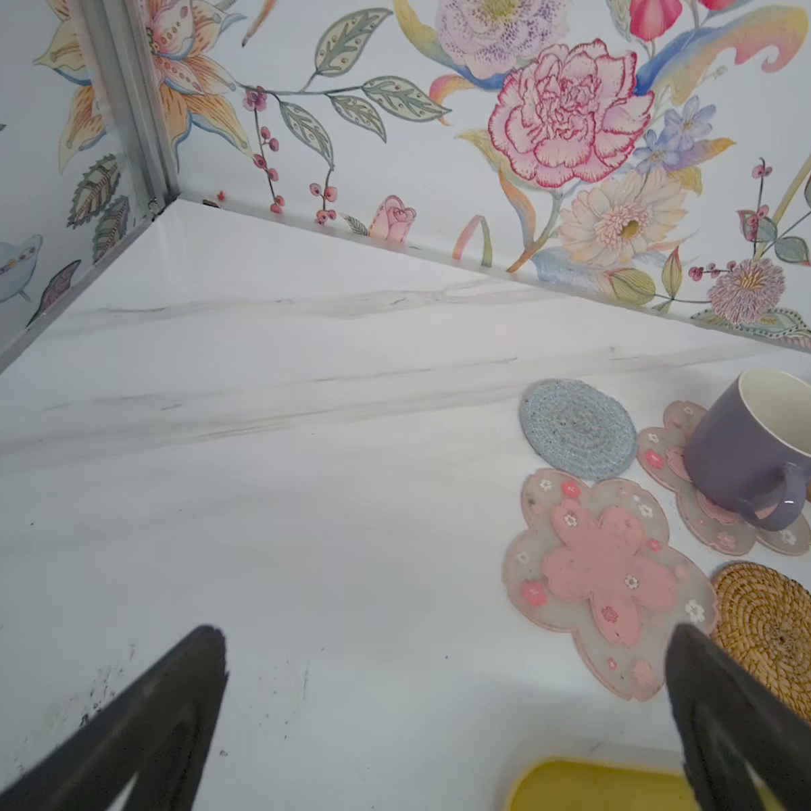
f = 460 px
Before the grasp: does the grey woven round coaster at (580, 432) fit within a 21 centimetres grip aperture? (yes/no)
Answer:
yes
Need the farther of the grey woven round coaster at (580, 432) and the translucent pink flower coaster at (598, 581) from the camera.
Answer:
the grey woven round coaster
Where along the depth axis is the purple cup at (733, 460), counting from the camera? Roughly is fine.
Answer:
36 centimetres
